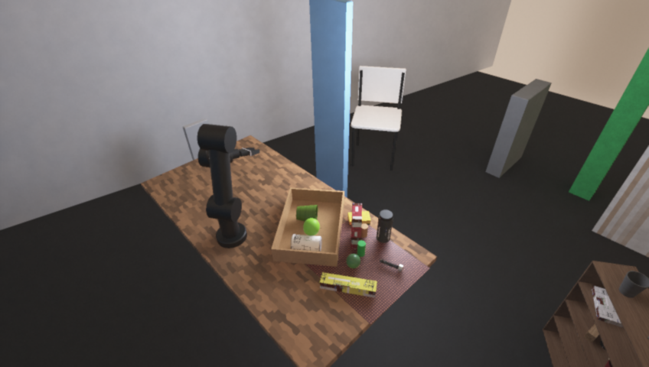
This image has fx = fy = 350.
The front-to-back separation from the box at column 356, row 225 back to the surface at column 424, row 348 is 0.66 meters.
The front-to-back separation from the surface at column 341, row 284 back to the cup at column 307, row 212 is 0.25 meters.
The direct distance between the box at column 356, row 225 and the ball at column 353, row 261 works out to 0.14 meters.
Straight-line distance, the jar at column 384, row 226 to the cup at column 307, row 212: 0.34 meters.
The camera is separated from the jar at column 384, row 226 by 1.41 meters.
The estimated depth of the surface at column 291, row 191 from the camera is 1.66 meters.
Along the camera's viewing axis, the ball at column 353, row 261 is 1.35 meters out.
